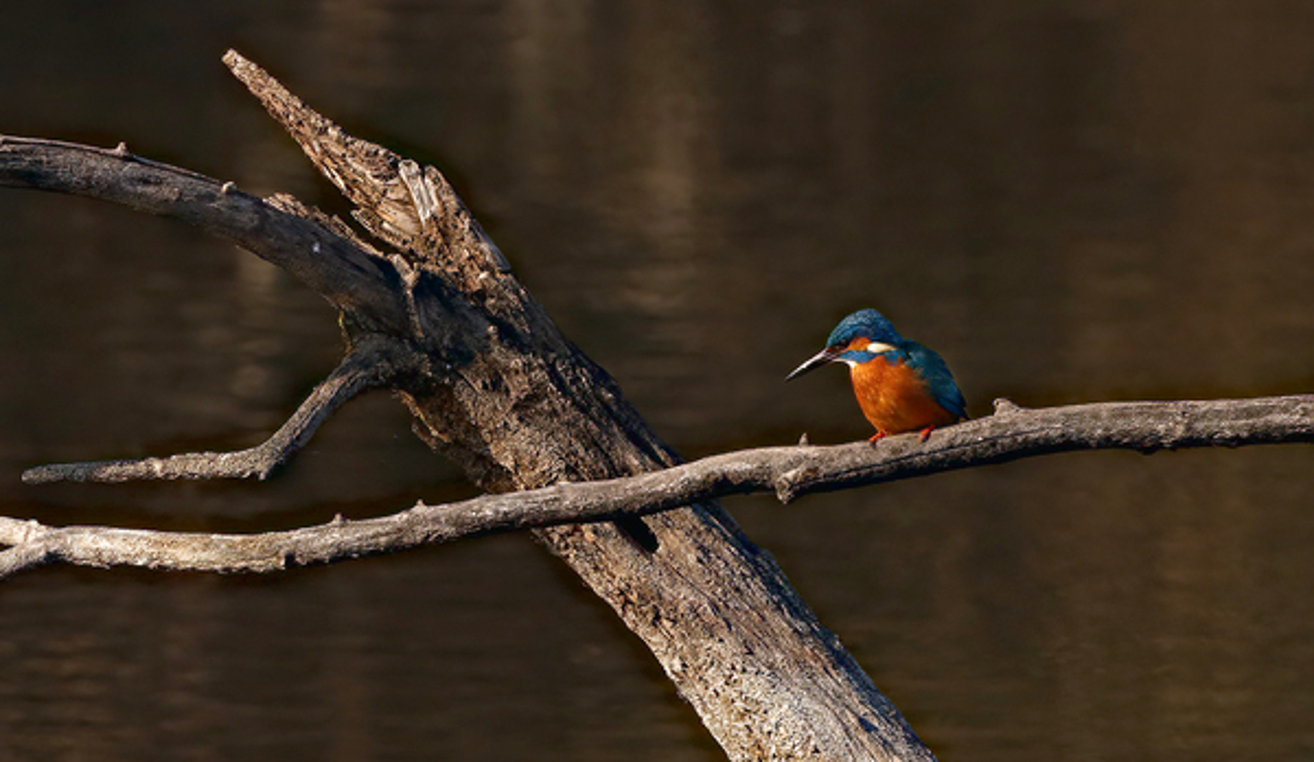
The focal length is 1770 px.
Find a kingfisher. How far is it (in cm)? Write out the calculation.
Pixel: (892, 377)
Opposite edges: (831, 331), (958, 421)
Size in pixels = sqrt((958 - 831)^2 + (421 - 331)^2) = 156 px
Real size: about 9.9 cm
Distance from the camera = focal length * real size / size in pixels = 1770 * 9.9 / 156 = 112.3 cm
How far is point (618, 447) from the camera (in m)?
1.25
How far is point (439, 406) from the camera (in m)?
1.25
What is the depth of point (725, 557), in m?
1.23
